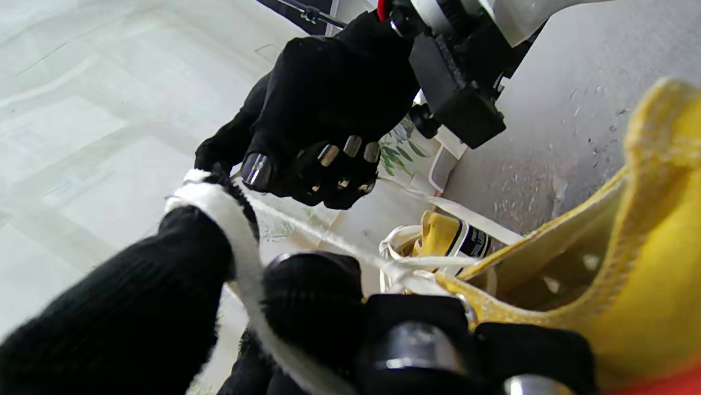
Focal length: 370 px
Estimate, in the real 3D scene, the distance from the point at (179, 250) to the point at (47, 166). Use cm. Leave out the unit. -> 59.4
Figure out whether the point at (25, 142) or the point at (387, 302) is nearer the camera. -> point at (387, 302)
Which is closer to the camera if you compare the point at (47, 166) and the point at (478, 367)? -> point at (478, 367)
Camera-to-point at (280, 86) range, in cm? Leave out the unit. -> 21.2
